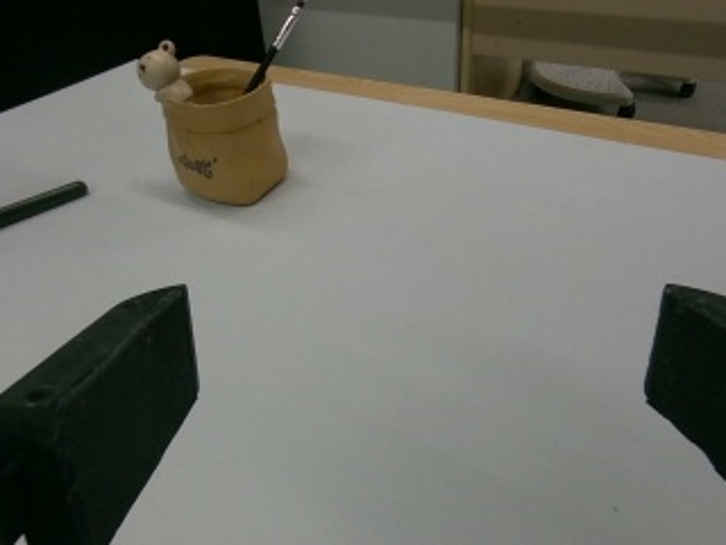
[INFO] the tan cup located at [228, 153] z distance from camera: 33.2 cm
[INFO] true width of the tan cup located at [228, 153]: 7.9 cm
